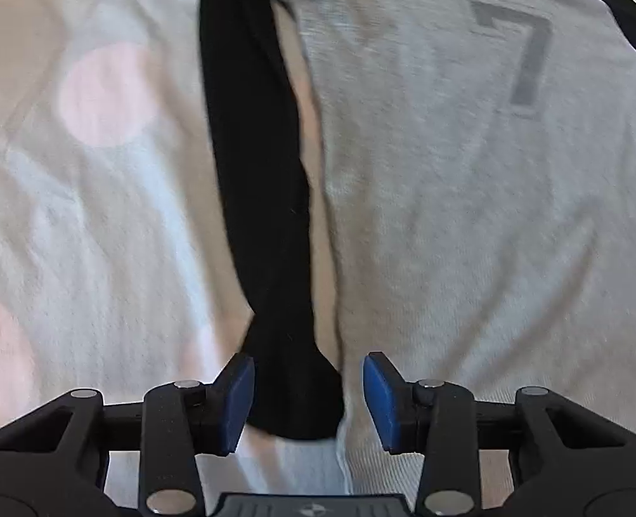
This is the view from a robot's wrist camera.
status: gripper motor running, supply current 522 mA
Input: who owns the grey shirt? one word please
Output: unknown
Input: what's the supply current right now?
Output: 522 mA
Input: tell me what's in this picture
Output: a robot gripper with blue-padded fingers is over a grey shirt with a black sleeve, spread out on a pale sheet with pink dots.
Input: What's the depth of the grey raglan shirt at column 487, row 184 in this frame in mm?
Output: Around 296 mm.
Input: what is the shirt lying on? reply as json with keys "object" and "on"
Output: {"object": "shirt", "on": "sheet with pale pink dots"}
